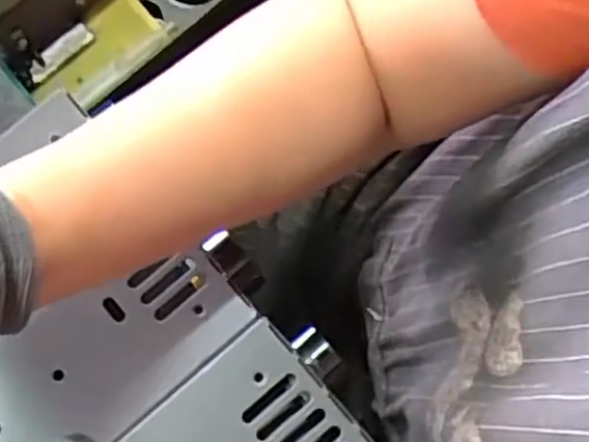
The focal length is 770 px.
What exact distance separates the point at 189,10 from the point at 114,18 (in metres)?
0.046

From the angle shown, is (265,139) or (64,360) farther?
(64,360)

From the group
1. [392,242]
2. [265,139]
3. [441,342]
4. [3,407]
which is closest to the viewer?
[265,139]

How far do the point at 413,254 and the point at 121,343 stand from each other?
164mm

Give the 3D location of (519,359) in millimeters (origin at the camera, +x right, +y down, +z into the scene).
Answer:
(89, 55, 310)

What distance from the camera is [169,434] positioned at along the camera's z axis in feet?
1.113

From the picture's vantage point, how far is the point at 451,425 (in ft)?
1.086

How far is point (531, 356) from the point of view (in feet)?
0.995

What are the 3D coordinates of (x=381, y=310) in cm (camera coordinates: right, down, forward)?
(5.2, 5.4, 46.3)

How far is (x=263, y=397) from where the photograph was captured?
1.130ft

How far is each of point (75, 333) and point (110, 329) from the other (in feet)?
0.054

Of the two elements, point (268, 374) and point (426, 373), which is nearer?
point (268, 374)

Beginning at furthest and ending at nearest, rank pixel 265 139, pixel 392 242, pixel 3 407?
pixel 392 242 > pixel 3 407 > pixel 265 139

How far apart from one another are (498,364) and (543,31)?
0.461 ft

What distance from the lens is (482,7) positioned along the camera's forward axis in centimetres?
26.0

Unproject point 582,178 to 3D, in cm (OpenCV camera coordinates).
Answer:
(10.0, -1.5, 27.4)

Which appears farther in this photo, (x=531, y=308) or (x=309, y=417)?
(x=309, y=417)

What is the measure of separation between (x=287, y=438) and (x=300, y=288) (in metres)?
0.201

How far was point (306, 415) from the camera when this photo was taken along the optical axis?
13.46 inches

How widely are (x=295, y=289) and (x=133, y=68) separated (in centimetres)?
18.7

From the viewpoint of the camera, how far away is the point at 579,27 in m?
0.246

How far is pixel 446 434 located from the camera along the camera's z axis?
335mm

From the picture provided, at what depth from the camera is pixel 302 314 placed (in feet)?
1.770
